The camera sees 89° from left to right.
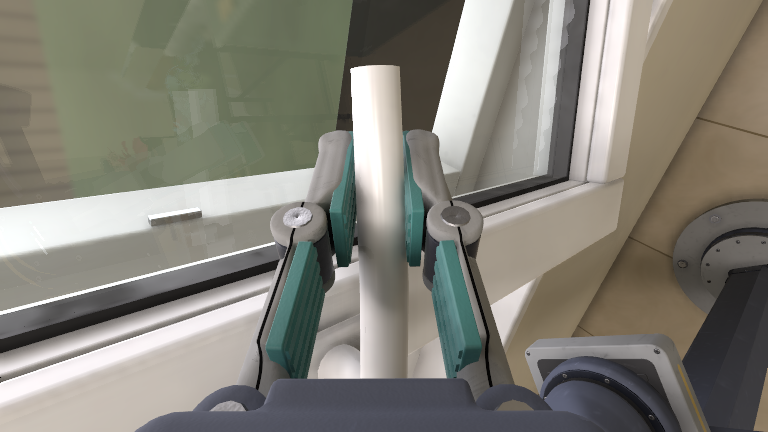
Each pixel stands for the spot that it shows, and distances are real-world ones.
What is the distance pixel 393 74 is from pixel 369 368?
0.319ft

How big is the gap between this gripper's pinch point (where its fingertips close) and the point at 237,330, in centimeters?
7.8

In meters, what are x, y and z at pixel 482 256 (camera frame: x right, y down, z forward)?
(0.065, 0.027, 0.256)

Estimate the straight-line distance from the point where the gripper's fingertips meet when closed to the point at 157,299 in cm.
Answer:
10.5

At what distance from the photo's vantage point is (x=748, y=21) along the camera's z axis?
3.137 ft

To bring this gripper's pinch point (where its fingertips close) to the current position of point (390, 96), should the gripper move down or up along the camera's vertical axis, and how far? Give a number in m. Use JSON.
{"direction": "up", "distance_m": 0.023}

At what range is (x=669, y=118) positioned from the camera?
35.23 inches

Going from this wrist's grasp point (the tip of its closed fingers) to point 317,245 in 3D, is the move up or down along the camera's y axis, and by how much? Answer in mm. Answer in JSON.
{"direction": "down", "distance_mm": 20}

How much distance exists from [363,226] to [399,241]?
1.2cm

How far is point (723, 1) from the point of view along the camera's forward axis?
74.3 cm

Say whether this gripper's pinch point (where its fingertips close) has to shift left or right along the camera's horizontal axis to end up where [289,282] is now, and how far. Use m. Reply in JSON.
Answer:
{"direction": "left", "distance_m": 0.020}

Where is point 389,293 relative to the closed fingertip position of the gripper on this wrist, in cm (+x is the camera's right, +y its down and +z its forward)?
(0.3, 3.7, -1.0)

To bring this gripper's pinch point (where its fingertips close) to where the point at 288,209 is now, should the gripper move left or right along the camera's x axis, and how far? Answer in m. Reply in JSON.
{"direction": "left", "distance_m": 0.024}

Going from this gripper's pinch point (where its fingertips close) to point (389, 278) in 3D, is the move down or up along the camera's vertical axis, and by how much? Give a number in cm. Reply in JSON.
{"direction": "down", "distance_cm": 3.2}

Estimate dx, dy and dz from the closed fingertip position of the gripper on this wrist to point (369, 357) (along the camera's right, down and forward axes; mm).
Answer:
(-3, 61, -2)

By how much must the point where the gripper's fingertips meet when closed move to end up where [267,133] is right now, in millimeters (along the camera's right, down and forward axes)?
(-660, -457, 2071)

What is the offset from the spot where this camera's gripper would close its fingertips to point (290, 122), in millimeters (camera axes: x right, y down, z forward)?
(-545, -535, 2135)

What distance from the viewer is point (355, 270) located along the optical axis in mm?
192

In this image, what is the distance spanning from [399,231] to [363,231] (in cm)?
1.1

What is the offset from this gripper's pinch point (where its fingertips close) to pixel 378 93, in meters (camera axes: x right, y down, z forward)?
(0.000, -0.023, -0.024)
